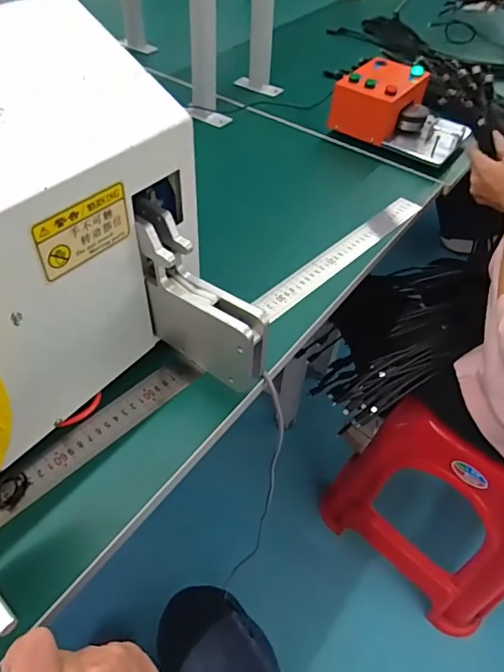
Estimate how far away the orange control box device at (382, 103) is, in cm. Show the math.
Endpoints: (333, 86), (471, 132)
Physical span ≈ 24.8 cm
Apparent span = sqrt((471 - 333)^2 + (132 - 86)^2) = 145 px
Focal length ≈ 480 px
Distance = focal length * physical span / apparent span = 480 * 24.8 / 145 = 82.1 cm
